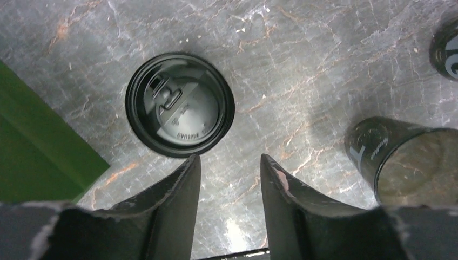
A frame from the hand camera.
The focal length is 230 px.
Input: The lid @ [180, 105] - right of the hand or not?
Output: No
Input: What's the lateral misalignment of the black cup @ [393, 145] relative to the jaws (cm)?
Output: 13.3 centimeters to the right
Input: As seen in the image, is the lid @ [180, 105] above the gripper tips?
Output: Yes
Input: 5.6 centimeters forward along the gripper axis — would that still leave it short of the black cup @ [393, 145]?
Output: No
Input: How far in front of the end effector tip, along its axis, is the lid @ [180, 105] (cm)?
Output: Around 7.3 centimeters
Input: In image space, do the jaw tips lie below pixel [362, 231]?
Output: No
